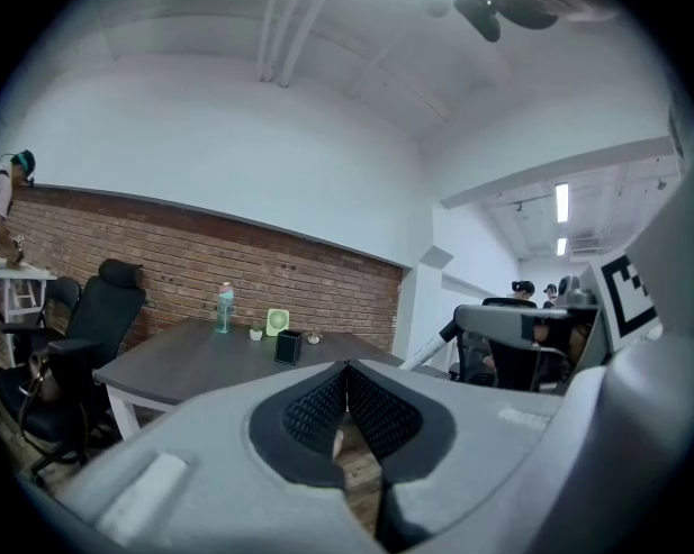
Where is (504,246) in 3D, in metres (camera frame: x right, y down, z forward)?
(3.889, -0.763, 3.253)

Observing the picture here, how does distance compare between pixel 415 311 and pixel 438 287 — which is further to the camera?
pixel 438 287

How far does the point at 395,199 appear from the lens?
60.10 inches

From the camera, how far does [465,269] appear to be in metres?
2.098

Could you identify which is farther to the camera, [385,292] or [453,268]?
[453,268]

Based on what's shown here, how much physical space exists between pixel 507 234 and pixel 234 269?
544.4cm

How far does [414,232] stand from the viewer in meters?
1.614

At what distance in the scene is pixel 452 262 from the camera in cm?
194.3

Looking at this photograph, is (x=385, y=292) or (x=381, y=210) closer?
(x=381, y=210)

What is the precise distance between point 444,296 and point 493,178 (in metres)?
1.497

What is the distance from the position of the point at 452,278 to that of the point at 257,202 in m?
2.233

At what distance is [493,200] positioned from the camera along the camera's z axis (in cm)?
245.5

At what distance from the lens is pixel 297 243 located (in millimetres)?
1229

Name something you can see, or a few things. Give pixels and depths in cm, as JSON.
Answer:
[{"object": "pen holder", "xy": [287, 346], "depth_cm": 64.8}]

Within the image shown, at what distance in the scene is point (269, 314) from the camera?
3.202 feet

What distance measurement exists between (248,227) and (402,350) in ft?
5.411

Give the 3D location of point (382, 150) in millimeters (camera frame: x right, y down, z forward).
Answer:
(370, -1334, 1514)

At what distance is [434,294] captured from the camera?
1.629 m
